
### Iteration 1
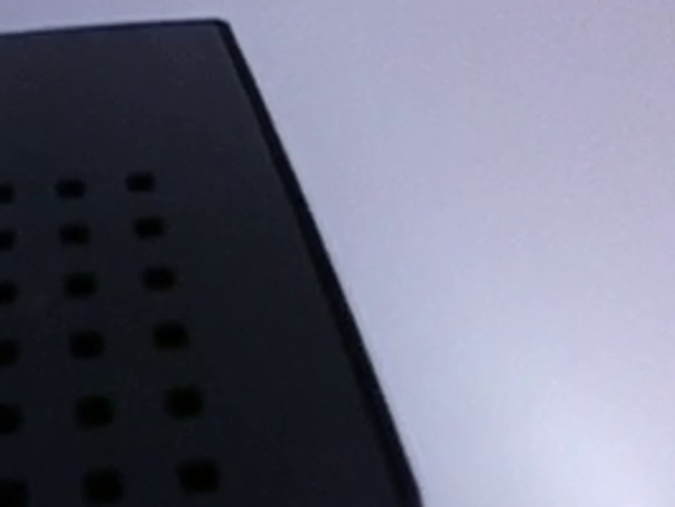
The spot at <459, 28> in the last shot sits 0.811 m from the camera.

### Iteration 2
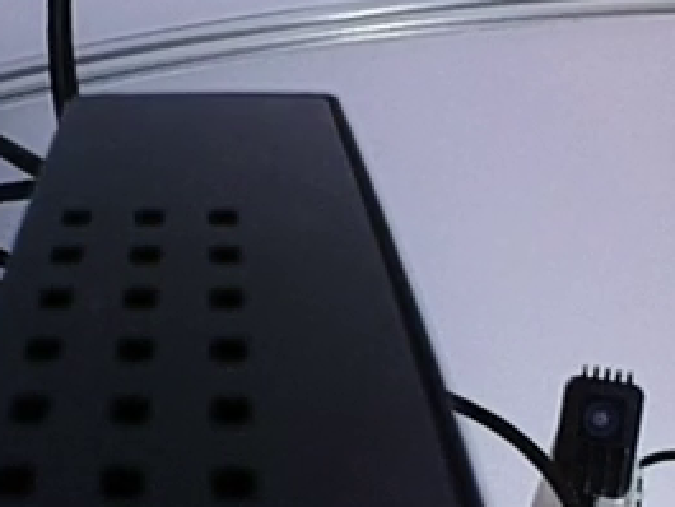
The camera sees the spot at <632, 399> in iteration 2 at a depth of 0.353 m.
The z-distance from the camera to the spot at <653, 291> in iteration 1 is 0.852 m.
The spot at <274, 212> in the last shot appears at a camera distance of 0.085 m.
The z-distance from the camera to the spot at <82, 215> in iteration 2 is 0.080 m.
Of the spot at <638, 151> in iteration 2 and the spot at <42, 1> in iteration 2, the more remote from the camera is the spot at <638, 151> in iteration 2.
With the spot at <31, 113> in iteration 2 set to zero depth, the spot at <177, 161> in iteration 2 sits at -0.683 m.
